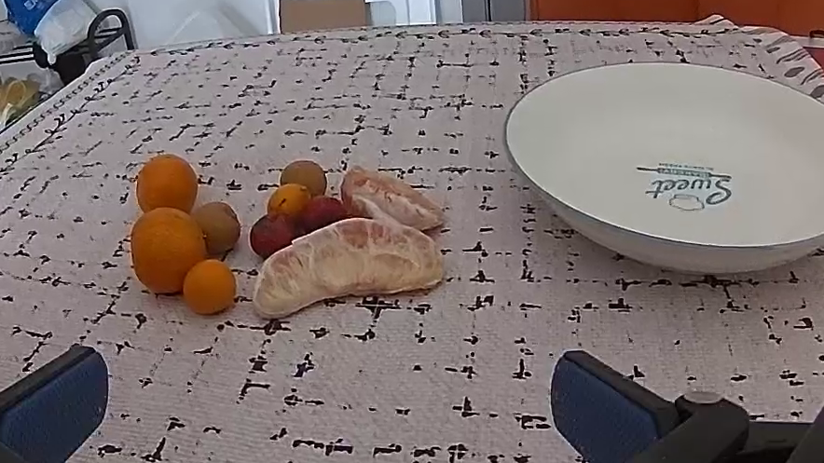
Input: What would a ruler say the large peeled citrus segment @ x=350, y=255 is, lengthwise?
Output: About 0.081 metres
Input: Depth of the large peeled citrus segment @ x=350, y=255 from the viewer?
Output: About 0.315 metres
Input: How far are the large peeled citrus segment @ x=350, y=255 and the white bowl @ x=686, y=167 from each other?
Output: About 0.200 metres
